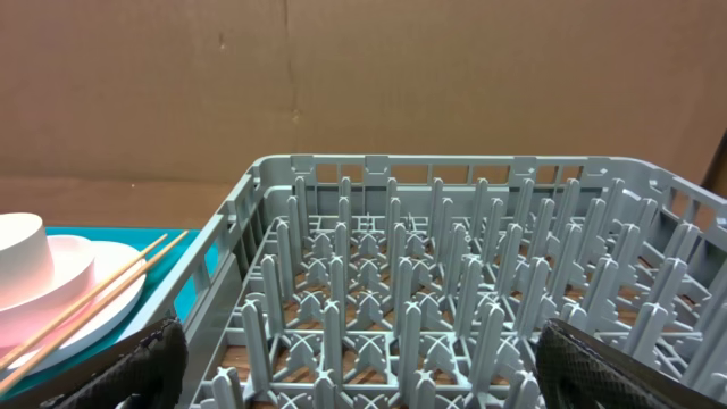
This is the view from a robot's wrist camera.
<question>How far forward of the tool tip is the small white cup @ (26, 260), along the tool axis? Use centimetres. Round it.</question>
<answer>18 cm</answer>
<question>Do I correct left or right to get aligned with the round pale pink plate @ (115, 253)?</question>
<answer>left</answer>
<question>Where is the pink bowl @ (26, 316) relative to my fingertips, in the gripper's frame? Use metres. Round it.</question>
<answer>left by 0.26 m, then down by 0.13 m, then forward by 0.15 m</answer>
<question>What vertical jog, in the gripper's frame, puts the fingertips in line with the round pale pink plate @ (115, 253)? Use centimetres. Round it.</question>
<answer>down by 14 cm</answer>
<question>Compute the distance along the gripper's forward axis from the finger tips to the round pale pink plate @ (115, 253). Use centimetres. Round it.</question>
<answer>26 cm</answer>
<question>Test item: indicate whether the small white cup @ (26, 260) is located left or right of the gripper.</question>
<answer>left</answer>
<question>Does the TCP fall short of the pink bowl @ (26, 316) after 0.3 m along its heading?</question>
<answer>no</answer>
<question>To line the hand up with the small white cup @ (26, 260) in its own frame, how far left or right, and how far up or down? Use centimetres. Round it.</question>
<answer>left by 27 cm, then down by 10 cm</answer>
